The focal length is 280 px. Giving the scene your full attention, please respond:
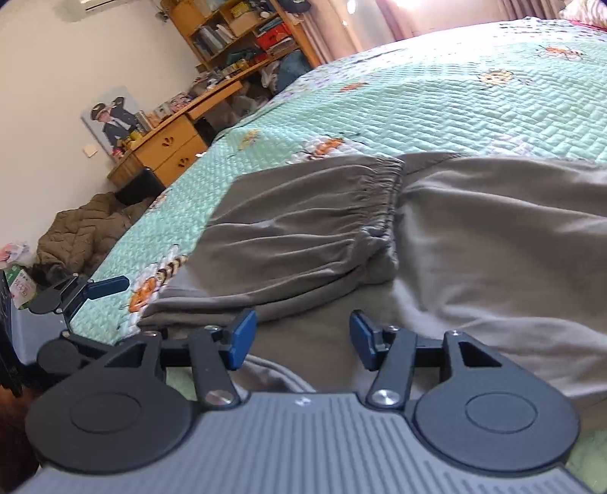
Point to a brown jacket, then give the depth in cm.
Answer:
[84,236], 110.3 cm

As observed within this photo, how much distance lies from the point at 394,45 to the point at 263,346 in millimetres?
1517

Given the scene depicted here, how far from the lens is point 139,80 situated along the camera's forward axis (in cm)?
170.0

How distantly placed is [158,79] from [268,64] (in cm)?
95.9

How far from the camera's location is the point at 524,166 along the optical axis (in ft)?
0.482

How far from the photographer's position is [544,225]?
122 mm

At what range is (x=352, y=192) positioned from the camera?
224mm

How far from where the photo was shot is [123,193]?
1.366 m

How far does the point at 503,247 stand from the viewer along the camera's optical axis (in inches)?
5.51

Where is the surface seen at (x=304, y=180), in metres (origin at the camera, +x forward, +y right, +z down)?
(0.269, 0.000, -0.065)

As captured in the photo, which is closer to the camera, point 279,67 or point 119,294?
point 119,294

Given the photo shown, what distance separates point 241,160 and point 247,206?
34.1cm

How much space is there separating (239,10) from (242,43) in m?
0.333

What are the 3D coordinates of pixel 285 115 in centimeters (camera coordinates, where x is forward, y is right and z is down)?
(72.6, -5.2, -36.5)

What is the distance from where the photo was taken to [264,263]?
23.5 centimetres

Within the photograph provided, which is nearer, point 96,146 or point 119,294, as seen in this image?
point 119,294

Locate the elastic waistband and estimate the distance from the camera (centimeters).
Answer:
[383, 198], 20.7 centimeters

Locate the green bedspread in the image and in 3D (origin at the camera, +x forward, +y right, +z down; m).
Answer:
(436, 99), at (0.362, 0.206, -0.230)

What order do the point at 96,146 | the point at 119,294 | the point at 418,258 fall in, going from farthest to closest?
the point at 96,146 > the point at 119,294 > the point at 418,258

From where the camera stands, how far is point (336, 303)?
0.593 ft
